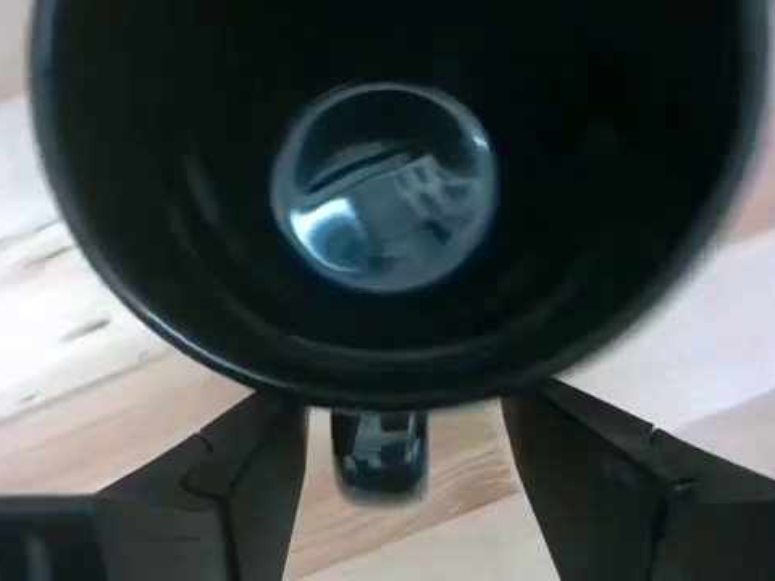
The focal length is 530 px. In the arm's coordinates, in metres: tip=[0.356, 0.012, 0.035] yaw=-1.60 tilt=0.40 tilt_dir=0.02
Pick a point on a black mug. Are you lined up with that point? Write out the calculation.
Black mug: at (393, 192)
Where the gripper would land: (407, 383)
Gap right in the picture ≈ -0.001 m
Gap up in the picture ≈ 0.049 m
Picture right, in the arm's axes = (cos(yaw), sin(yaw)) = (cos(-1.60), sin(-1.60)) = (-0.029, -1.000)
Picture up, in the arm's axes = (-sin(yaw), cos(yaw)) = (1.000, -0.029)
Move = gap right × picture right + gap up × picture up = -0.001 × (-0.029, -1.000) + 0.049 × (1.000, -0.029) = (0.049, 0.000) m
Target = tip + move = (0.356, 0.012) + (0.049, 0.000) = (0.405, 0.012) m
Length of the move = √(0.049² + 0.000²) = 0.049 m
Lined up (within 0.02 m)? 0.049 ≥ 0.02, so no
